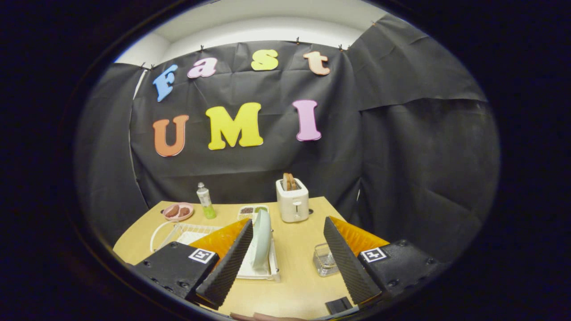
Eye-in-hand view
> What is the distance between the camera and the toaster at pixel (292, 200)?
0.571 m
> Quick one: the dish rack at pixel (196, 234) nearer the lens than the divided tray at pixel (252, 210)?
yep
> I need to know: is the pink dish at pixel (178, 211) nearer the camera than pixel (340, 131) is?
yep
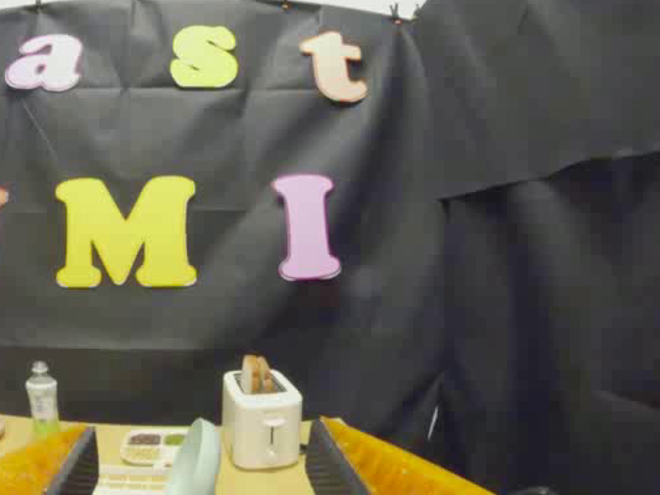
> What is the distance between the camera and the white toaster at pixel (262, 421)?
0.658 m
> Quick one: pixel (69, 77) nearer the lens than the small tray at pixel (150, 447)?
nope
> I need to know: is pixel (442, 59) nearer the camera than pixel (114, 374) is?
nope
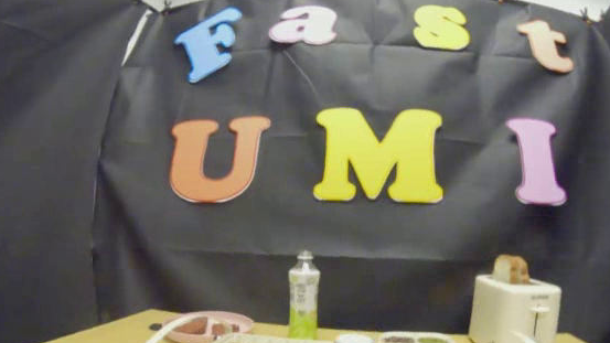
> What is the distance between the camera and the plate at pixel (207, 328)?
0.683 m
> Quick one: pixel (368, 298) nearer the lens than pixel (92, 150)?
yep
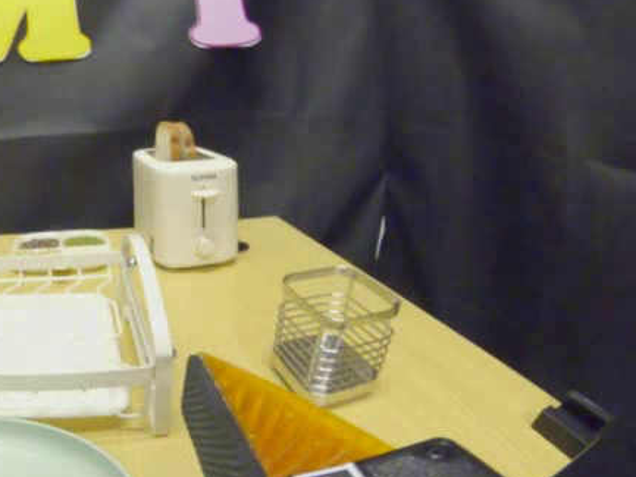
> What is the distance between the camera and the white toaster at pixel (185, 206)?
0.611 m
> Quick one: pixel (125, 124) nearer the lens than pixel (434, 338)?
nope
